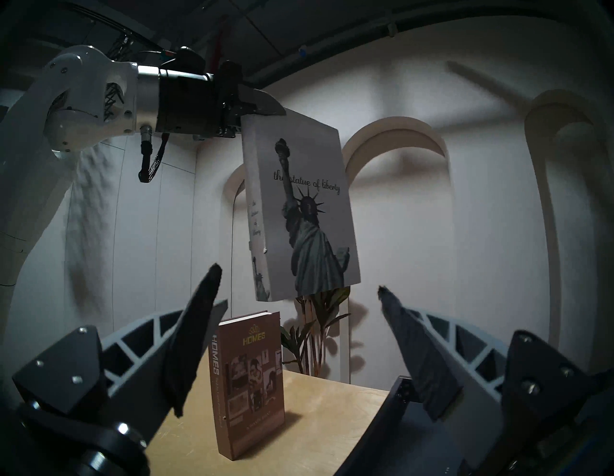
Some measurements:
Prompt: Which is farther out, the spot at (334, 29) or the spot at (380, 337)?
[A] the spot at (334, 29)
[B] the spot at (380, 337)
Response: [A]

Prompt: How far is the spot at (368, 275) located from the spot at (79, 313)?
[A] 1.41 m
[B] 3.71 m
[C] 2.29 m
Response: [C]

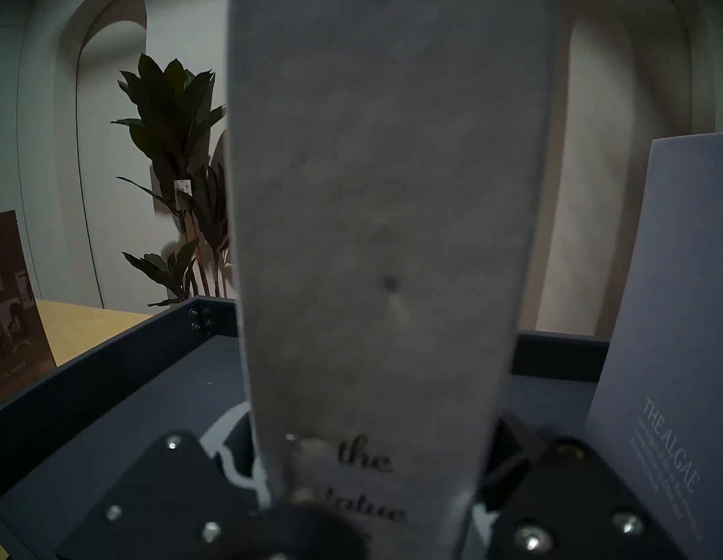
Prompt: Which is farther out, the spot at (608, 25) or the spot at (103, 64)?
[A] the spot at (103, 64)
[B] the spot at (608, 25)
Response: [A]

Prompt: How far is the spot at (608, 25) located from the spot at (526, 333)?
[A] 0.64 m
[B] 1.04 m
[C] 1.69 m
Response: [C]

